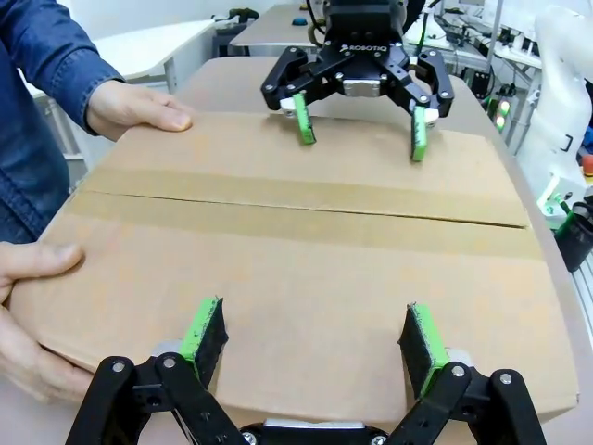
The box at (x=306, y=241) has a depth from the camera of 0.189 m.
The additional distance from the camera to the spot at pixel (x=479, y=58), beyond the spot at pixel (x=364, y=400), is 1.121 m.
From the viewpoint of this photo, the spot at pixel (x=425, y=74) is 0.253 m away.
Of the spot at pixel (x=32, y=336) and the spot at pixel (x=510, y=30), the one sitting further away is the spot at pixel (x=510, y=30).
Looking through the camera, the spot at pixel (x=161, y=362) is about 0.092 m away.
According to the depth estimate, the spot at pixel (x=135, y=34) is 1.088 m from the camera.
